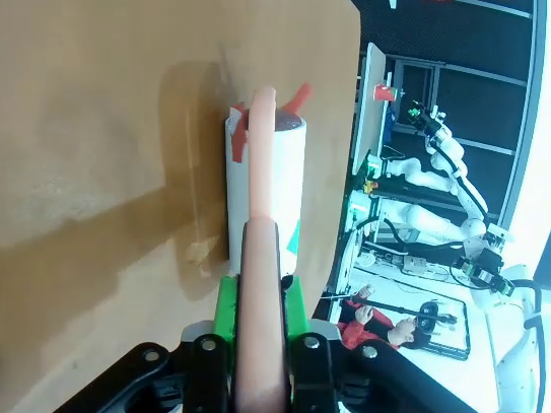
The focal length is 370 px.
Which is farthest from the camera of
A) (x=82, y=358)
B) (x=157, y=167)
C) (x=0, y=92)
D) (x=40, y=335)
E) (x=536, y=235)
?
(x=536, y=235)

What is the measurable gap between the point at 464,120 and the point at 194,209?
4575 mm

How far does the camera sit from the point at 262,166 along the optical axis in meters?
0.150

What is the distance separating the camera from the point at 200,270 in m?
0.201

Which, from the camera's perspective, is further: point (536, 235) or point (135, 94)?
point (536, 235)

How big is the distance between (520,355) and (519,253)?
4.013m

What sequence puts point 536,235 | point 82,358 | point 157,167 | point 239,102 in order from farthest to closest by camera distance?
1. point 536,235
2. point 239,102
3. point 157,167
4. point 82,358

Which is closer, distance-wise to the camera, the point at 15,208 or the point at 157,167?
the point at 15,208

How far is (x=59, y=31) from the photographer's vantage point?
0.277 feet

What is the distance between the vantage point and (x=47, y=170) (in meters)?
0.093

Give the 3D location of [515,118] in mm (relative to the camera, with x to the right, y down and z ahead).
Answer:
(2921, -1044, 3690)

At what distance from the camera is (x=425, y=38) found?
12.461 ft

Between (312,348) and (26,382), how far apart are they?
0.095 m

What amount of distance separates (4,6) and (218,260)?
0.182 metres

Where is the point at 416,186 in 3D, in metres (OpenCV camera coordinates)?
(0.965, -0.136, 2.386)

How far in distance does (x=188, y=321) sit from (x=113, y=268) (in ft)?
0.263

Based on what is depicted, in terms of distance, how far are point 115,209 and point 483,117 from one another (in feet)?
15.300

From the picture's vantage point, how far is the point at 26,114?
82 millimetres

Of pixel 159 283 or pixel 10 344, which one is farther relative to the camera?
pixel 159 283

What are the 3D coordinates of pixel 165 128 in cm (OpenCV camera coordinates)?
(-4.6, -3.3, 14.7)

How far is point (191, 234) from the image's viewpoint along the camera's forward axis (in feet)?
0.608

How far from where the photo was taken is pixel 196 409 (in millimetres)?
80

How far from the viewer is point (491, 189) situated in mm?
4120
